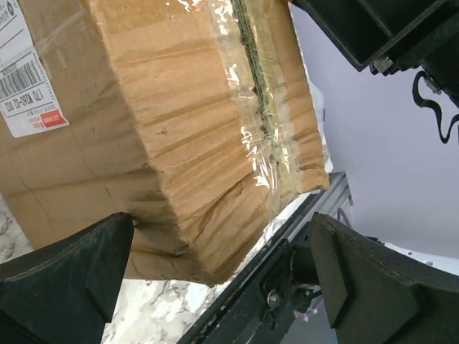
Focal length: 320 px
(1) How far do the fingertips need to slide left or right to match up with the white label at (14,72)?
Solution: 10.0 centimeters left.
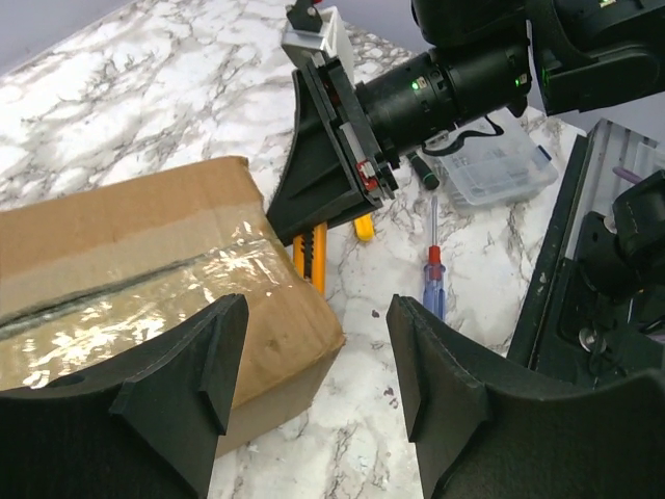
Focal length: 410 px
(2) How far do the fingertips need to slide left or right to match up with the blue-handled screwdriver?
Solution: 11.1 centimeters right.
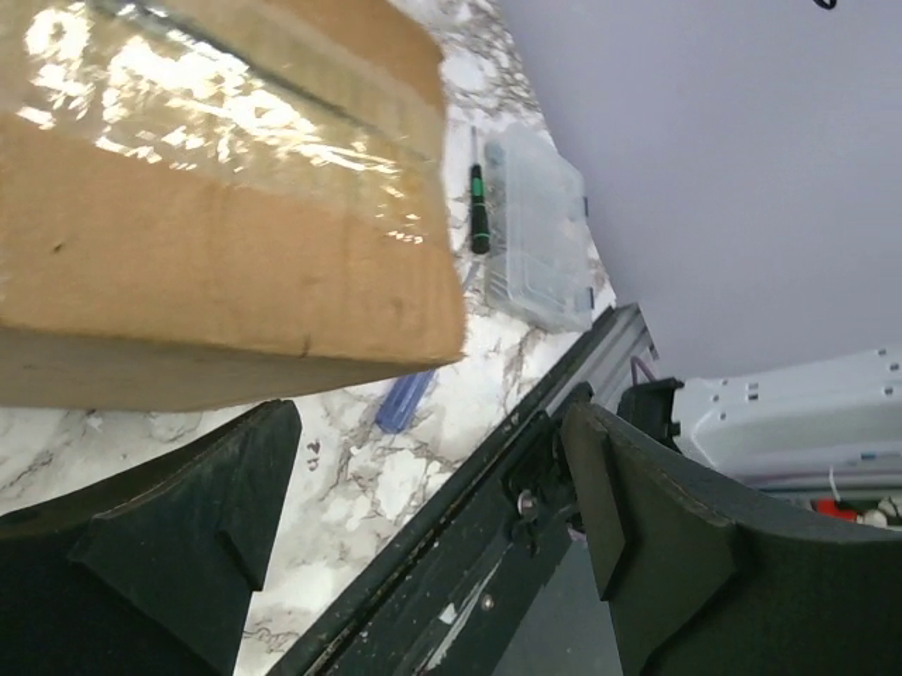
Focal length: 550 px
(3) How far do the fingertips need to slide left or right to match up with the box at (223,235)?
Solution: 5.0 centimeters left.
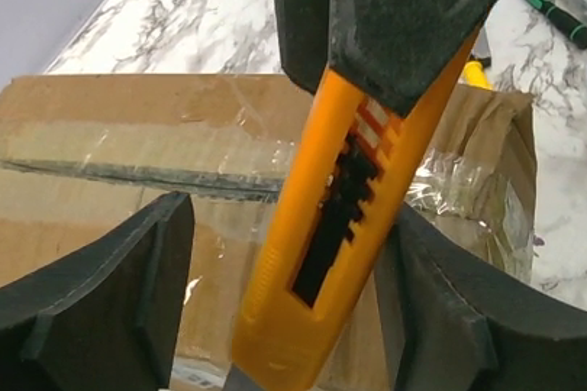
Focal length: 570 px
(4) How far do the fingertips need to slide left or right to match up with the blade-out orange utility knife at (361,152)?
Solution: 1.7 centimeters right.
